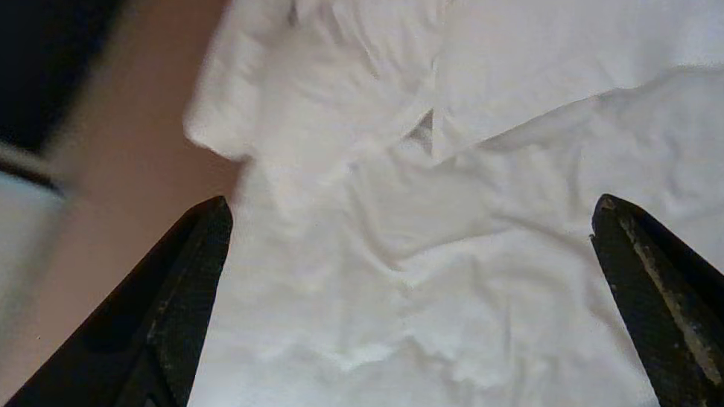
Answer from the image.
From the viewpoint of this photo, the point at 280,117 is 38.0 in away.
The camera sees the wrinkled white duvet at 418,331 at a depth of 23.5 in.
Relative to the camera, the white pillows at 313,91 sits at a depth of 33.9 in.
